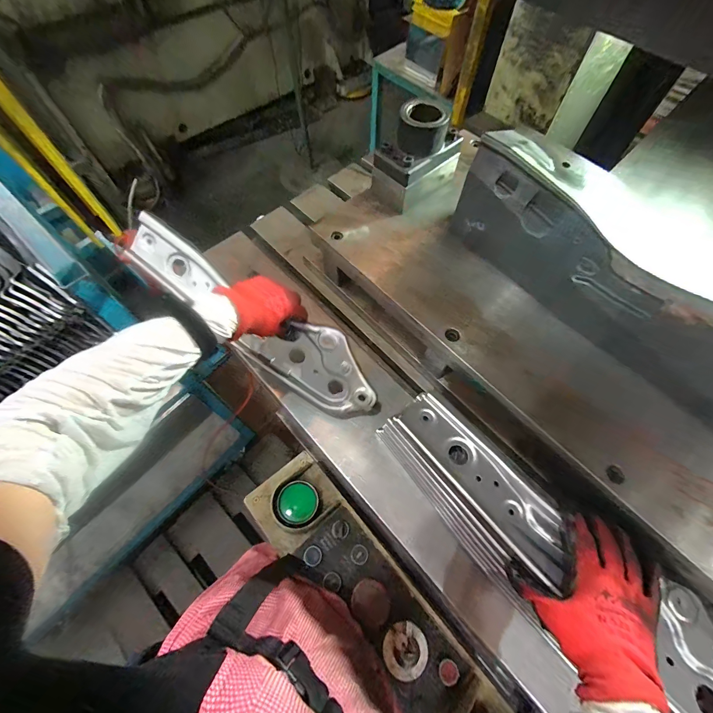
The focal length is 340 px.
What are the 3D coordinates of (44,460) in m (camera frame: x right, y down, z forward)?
(-0.228, 0.076, 0.246)

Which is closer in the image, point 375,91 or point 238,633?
point 238,633

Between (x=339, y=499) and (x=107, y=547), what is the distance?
3.750ft

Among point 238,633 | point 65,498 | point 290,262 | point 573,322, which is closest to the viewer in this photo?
point 65,498

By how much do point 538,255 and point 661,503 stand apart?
0.332 m

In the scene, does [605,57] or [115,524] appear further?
[115,524]

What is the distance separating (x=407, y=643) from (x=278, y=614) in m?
0.258

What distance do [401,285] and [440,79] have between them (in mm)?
1006

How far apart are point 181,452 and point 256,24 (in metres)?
2.281

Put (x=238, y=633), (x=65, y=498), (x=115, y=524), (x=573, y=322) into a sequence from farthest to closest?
(x=115, y=524) > (x=573, y=322) > (x=238, y=633) > (x=65, y=498)

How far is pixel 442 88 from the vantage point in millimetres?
1083

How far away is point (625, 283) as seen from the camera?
393 millimetres

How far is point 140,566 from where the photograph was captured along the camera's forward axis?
1230 mm

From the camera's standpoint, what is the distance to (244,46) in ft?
6.613

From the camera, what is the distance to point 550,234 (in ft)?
1.410

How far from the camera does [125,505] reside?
4.097 ft

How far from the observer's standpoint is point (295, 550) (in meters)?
0.572

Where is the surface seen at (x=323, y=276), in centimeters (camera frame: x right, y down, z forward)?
(-6.4, -15.6, 65.4)

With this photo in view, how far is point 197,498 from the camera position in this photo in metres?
1.326

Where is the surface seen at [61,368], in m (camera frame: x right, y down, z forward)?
(-0.275, 0.012, 0.313)

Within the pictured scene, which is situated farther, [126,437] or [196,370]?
[196,370]

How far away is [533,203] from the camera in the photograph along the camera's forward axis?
42.7 centimetres

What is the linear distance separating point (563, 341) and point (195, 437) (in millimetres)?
1239
